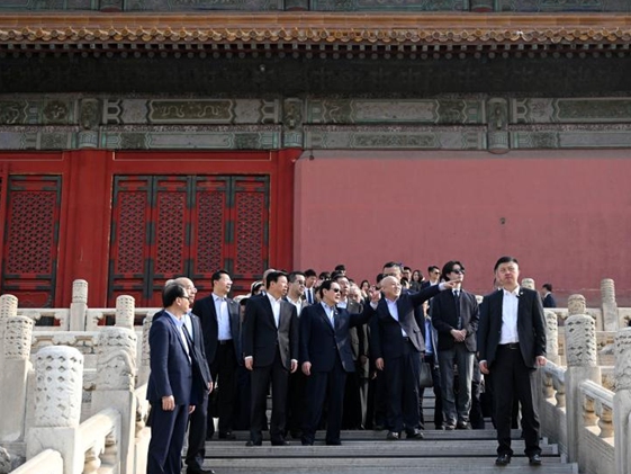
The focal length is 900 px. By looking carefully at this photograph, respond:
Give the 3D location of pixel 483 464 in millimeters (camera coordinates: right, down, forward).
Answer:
(1294, 1756, 6869)

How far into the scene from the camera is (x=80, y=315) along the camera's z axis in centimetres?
1213

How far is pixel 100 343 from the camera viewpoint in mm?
6498

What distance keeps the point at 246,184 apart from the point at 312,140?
1269 millimetres

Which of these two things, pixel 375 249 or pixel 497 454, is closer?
pixel 497 454

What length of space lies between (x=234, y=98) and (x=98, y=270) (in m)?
3.53

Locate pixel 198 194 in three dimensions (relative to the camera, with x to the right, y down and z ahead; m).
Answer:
(-1.87, -0.69, 14.53)

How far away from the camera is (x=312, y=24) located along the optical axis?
16069 millimetres

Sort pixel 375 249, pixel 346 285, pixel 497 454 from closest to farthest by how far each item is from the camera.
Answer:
pixel 497 454 < pixel 346 285 < pixel 375 249

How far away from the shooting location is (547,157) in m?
14.2

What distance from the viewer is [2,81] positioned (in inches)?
580

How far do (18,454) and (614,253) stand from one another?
31.2ft

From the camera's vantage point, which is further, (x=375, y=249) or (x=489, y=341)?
(x=375, y=249)

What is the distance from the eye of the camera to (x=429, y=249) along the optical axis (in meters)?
13.9

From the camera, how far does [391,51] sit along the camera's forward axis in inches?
525

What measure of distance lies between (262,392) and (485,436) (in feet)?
6.49

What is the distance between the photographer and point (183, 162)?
48.1 ft

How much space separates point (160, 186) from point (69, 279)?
2032 millimetres

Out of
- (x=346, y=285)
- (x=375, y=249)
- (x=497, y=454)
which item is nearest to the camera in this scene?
(x=497, y=454)

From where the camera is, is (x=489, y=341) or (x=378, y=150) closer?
(x=489, y=341)

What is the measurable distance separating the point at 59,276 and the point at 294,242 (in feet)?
12.2

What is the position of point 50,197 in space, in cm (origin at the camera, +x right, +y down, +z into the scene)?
(-424, -63, 1462)

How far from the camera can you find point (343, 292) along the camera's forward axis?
8.33 metres
